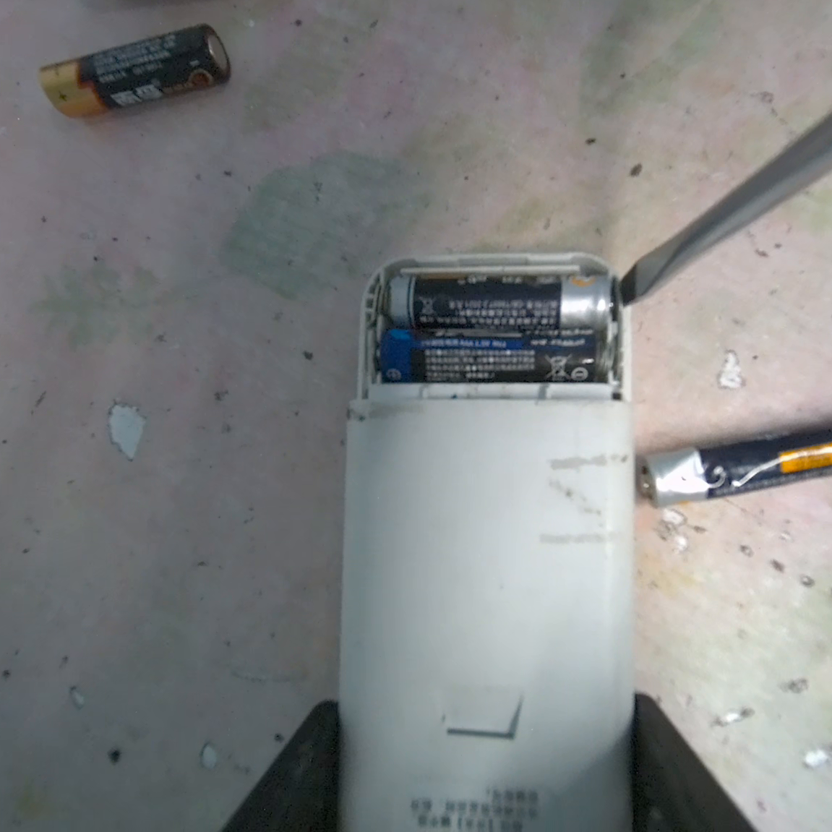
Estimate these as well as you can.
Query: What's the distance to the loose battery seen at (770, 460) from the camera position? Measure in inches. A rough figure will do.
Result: around 4 in
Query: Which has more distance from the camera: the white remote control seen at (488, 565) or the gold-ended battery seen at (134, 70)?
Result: the gold-ended battery
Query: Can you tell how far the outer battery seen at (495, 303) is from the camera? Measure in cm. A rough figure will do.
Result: around 9 cm
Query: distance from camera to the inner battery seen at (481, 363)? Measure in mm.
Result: around 95 mm
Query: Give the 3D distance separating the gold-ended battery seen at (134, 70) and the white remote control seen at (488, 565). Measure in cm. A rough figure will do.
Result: around 13 cm
